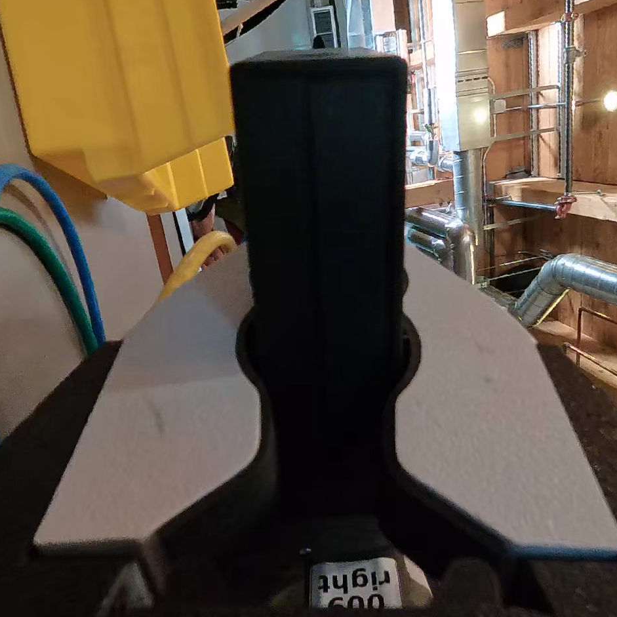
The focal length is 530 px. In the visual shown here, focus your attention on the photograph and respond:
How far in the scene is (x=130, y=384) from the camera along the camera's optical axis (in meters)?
0.086

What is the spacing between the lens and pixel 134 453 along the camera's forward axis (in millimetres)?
75

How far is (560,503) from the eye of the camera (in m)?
0.066

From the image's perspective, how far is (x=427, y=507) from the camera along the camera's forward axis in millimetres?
68

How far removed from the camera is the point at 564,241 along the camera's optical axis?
405.8cm

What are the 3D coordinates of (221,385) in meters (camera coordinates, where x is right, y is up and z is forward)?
(-0.013, -0.012, 0.085)

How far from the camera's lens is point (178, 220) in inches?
37.00

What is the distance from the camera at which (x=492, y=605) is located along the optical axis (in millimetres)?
56

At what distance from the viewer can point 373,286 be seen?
0.084 m

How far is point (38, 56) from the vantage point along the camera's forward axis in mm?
260

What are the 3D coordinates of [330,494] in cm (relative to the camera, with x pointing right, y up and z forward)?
(0.5, -3.5, 10.2)

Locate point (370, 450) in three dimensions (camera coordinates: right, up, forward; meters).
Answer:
(0.012, -0.026, 0.098)
